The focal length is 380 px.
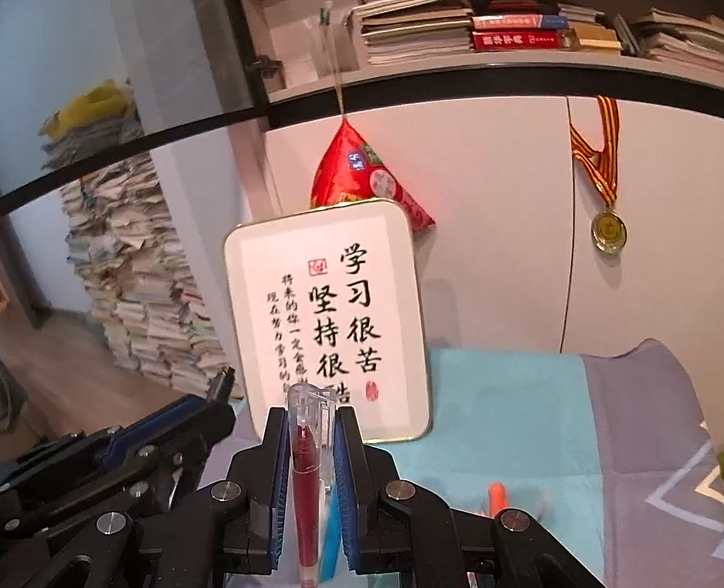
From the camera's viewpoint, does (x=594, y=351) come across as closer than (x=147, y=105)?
No

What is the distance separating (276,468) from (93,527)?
48 millimetres

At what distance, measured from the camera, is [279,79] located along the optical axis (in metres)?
0.638

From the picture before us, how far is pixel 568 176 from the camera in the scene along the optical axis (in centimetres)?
48.4

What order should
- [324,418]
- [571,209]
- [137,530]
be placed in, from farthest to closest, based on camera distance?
[571,209] → [324,418] → [137,530]

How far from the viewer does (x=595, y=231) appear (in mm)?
499

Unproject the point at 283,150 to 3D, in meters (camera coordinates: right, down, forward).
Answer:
(-0.134, -0.259, 0.635)

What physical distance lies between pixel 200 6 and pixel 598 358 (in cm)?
81.5

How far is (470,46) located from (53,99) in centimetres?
59.8

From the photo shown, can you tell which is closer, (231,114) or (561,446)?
(561,446)

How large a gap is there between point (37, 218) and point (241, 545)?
9.521 ft

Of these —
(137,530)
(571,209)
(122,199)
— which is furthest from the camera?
(122,199)

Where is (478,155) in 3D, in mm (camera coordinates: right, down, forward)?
(178, -208, 523)

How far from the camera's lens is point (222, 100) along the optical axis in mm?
555

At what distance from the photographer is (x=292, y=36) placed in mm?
595

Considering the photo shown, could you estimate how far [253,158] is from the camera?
25.28 inches

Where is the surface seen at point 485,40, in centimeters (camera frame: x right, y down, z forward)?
(19.4, -37.2, 44.4)

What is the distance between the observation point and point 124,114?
406 millimetres

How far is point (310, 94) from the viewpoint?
0.587 meters

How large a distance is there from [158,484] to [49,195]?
2498mm

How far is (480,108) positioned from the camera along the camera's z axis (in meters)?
0.486

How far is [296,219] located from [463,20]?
0.439 meters

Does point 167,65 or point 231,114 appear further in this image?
point 231,114
